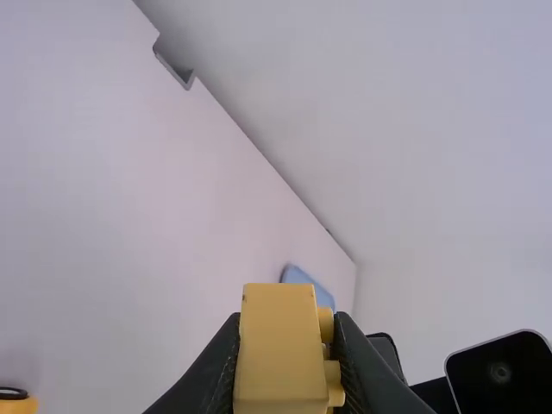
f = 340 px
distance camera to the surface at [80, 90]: 31 centimeters
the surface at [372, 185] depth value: 64 centimeters
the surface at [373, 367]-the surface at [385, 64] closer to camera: the surface at [373, 367]
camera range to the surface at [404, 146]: 53 centimeters
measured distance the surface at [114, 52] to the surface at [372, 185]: 47 centimeters
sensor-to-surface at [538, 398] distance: 12 centimeters
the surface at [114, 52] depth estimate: 35 centimeters
